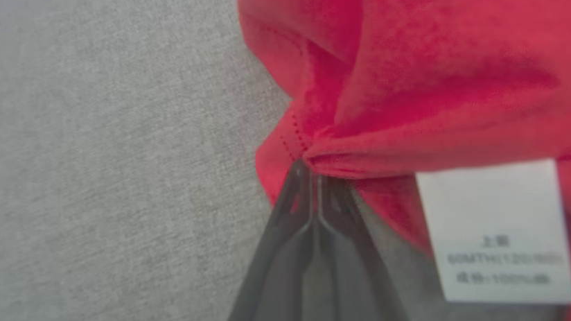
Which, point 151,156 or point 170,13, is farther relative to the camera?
point 170,13

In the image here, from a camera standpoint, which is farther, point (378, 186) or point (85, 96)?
point (85, 96)

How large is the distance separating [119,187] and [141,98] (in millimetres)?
33

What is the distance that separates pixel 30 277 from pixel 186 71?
3.29 inches

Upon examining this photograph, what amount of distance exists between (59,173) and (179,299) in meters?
0.06

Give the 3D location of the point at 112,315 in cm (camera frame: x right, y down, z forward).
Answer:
(-5.0, 4.5, 10.6)

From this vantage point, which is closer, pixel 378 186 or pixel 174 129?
pixel 378 186

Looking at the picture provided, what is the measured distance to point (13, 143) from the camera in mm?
135

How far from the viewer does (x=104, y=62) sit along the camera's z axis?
0.453 feet

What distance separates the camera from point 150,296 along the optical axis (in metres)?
0.10

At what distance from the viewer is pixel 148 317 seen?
0.10 meters

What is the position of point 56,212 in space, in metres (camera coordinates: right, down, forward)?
(-0.075, 0.017, 0.120)

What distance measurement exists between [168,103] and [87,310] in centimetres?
6.9

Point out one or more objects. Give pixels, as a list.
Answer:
- white care label (495, 233)

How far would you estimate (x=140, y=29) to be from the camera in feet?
0.46

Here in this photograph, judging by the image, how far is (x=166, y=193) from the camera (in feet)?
0.37

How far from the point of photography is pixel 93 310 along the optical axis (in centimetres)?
10.7

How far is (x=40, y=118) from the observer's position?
5.33 inches
